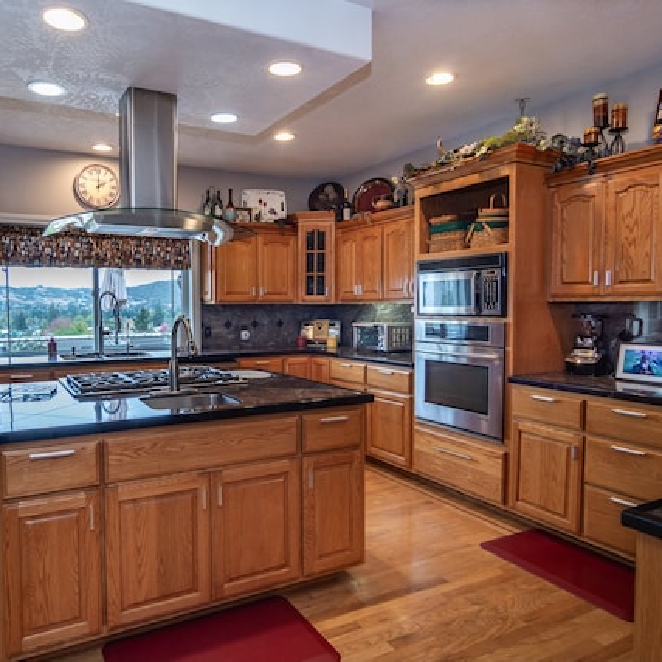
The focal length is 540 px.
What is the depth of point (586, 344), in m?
3.383
